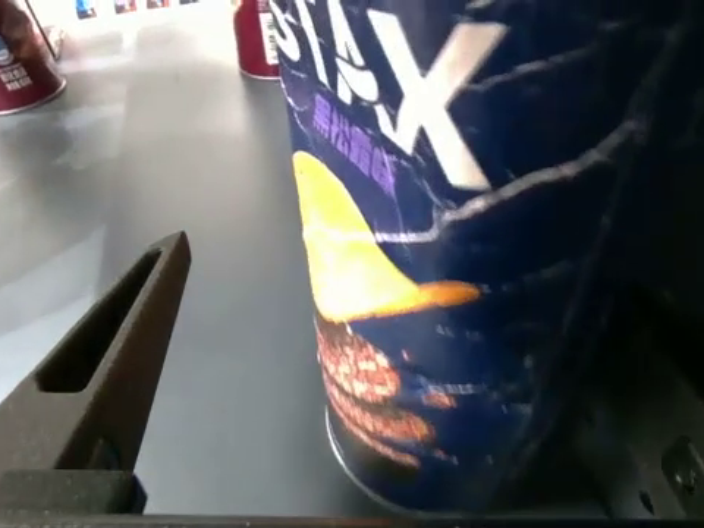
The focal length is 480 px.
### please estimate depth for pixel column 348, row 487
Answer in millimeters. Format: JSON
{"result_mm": 139}

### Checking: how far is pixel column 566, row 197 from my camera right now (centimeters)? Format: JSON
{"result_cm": 6.5}

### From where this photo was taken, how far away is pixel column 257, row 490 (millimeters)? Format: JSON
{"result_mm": 140}

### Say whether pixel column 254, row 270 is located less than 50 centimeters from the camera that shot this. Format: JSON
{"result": true}

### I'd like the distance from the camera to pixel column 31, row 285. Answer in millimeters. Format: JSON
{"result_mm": 203}

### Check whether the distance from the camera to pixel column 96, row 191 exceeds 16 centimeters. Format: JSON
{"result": true}

